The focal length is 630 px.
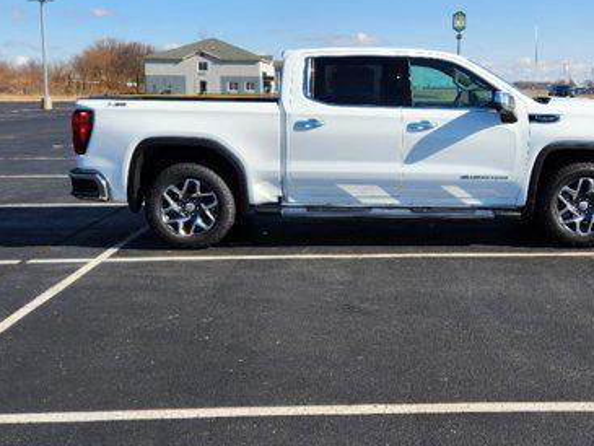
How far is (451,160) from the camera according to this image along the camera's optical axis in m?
5.98

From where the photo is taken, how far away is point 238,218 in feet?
21.6

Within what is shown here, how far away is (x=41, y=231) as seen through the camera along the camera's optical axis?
7605 millimetres

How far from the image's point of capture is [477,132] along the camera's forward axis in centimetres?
592

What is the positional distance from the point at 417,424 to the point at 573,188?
3.85 m

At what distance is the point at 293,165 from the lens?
614 cm

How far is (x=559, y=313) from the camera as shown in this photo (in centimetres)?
449

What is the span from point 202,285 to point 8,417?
2110 mm

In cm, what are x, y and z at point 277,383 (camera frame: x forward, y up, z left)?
(364, -88, 10)

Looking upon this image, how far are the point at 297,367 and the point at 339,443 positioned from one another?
840 mm

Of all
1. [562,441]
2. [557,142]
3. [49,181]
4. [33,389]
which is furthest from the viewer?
[49,181]

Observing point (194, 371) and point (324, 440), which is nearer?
point (324, 440)

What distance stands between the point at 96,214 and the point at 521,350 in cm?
618

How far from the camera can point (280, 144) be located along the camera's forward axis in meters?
6.13

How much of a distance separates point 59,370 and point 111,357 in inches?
11.4

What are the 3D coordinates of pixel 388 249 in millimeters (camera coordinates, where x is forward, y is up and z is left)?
(6314, -263, -916)

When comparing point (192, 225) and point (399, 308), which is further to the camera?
point (192, 225)

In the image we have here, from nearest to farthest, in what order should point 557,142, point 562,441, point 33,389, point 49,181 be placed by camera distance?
point 562,441, point 33,389, point 557,142, point 49,181

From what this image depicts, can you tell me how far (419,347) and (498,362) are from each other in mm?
500

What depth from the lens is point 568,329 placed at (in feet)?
13.7

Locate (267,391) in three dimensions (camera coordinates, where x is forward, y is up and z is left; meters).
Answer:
(3.55, -0.90, 0.15)

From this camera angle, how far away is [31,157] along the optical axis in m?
15.4

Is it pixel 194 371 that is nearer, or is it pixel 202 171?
pixel 194 371
